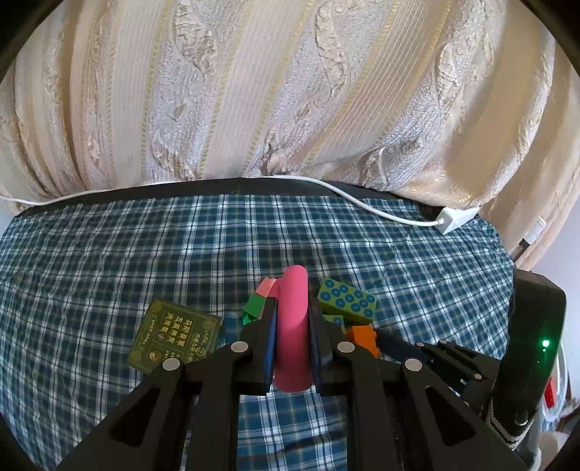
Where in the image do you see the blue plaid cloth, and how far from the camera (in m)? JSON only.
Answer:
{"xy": [109, 261], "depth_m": 0.203}

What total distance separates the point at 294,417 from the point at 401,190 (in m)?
0.374

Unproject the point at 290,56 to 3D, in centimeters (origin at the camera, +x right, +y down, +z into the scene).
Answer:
(-0.1, -23.3, 20.2)

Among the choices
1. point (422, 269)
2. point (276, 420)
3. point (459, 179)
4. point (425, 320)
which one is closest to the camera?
point (276, 420)

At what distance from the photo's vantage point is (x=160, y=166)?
0.950 ft

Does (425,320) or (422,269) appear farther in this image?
(422,269)

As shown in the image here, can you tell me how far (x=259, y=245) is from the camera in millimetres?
257

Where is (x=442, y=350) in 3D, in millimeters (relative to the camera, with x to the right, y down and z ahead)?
(130, 91, 145)

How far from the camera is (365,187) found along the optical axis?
364mm

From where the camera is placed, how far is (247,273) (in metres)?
0.230

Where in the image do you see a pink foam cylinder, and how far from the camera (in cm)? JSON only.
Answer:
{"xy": [292, 326], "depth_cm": 9.8}

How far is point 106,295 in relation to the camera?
0.176m

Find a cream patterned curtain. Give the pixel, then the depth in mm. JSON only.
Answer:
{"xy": [290, 91], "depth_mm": 238}

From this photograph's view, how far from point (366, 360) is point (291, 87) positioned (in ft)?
0.970

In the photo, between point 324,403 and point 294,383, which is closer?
point 294,383

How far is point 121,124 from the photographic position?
207mm

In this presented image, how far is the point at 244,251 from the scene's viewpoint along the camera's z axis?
24.8 centimetres

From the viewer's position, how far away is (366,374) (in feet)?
0.207

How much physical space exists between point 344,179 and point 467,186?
24.1 cm

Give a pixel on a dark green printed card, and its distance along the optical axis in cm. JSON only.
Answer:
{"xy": [178, 335], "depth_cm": 14.4}

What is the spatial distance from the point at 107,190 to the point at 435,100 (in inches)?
20.39
